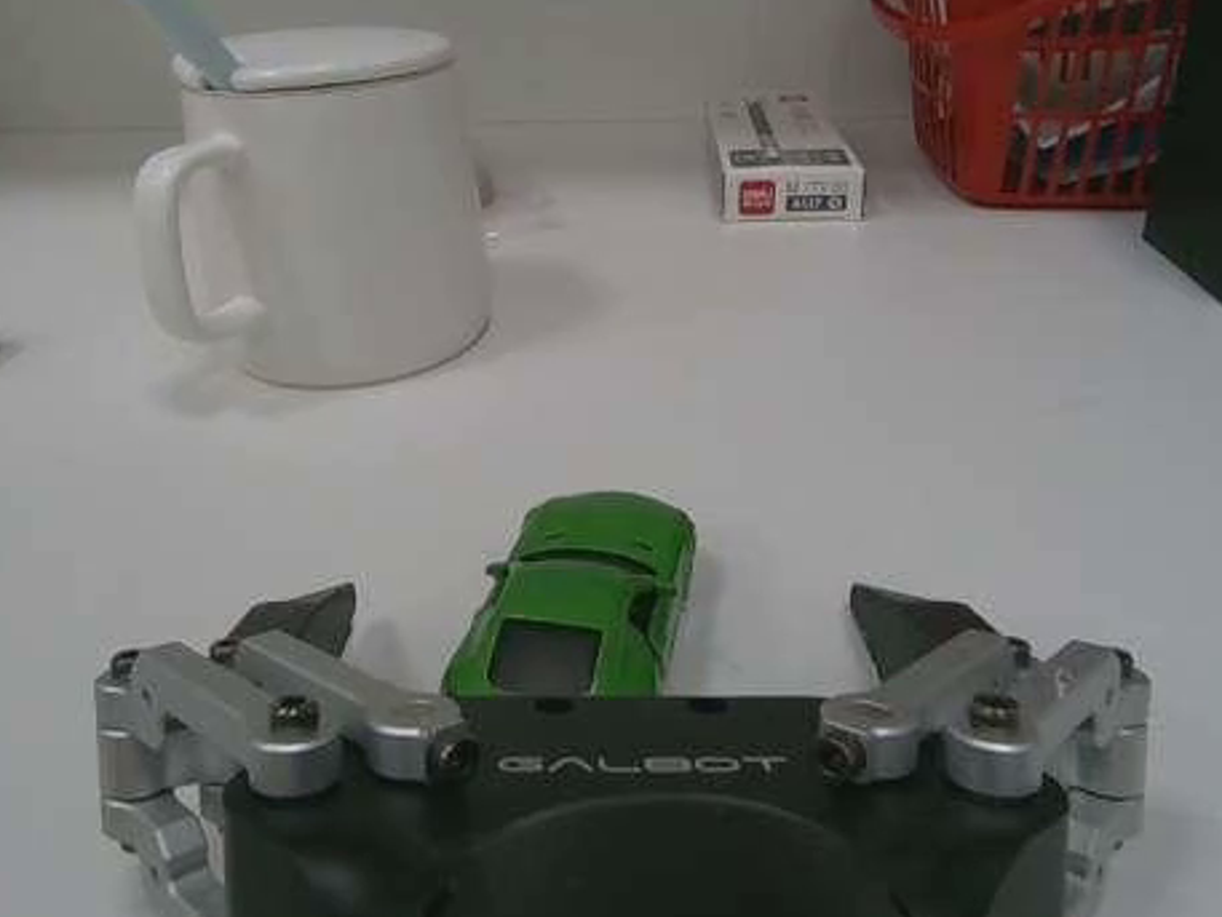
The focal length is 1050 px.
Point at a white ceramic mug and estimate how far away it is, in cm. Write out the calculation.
Location: (335, 204)
Edges: (140, 223), (473, 194)
Span in the image = sqrt((473 - 140)**2 + (223 - 194)**2) = 334 px
True span ~ 9.9 cm
Depth = focal length * true span / span in the image = 1050 * 9.9 / 334 = 31.1 cm
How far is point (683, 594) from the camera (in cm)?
21.7
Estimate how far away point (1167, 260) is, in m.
0.380
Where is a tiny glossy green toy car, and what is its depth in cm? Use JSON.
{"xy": [581, 589], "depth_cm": 19.3}
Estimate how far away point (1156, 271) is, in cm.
37.3
